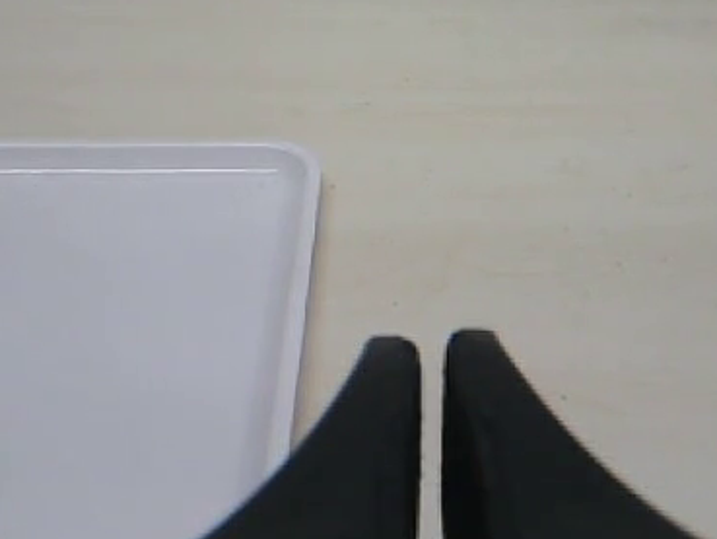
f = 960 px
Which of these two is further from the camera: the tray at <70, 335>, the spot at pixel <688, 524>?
I'd go with the tray at <70, 335>.
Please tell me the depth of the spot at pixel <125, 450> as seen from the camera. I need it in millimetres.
347 millimetres or so.
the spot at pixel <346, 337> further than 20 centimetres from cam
yes
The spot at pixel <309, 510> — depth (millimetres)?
That's 77 millimetres.
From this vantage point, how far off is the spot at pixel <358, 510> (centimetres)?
The depth is 7.7 centimetres.
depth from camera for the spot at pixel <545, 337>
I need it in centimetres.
I'd estimate 38.4 centimetres.
